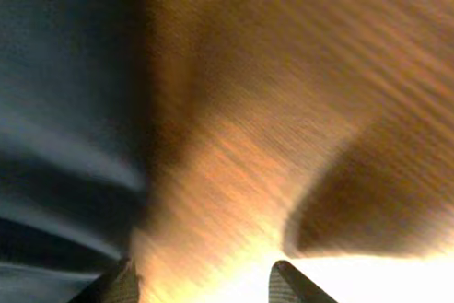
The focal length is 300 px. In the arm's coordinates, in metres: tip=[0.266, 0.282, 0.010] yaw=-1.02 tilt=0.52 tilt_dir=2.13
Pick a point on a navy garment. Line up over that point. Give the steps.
Navy garment: pixel (28, 77)
Spot straight below the gripper: (231, 237)
Gap right in the picture ≈ -0.076 m
Gap up in the picture ≈ 0.054 m
Picture right, in the arm's axes = (cos(yaw), sin(yaw)) = (cos(-1.02), sin(-1.02)) = (0.523, -0.852)
Picture up, in the arm's axes = (-sin(yaw), cos(yaw)) = (0.852, 0.523)
Move = gap right · picture right + gap up · picture up = -0.076 · (0.523, -0.852) + 0.054 · (0.852, 0.523) = (0.006, 0.093) m
Goal = tip + move = (0.266, 0.282) + (0.006, 0.093) = (0.272, 0.375) m
Length of the move = √(0.006² + 0.093²) = 0.093 m
Lined up already (within 0.02 m)? 0.093 ≥ 0.02, so no
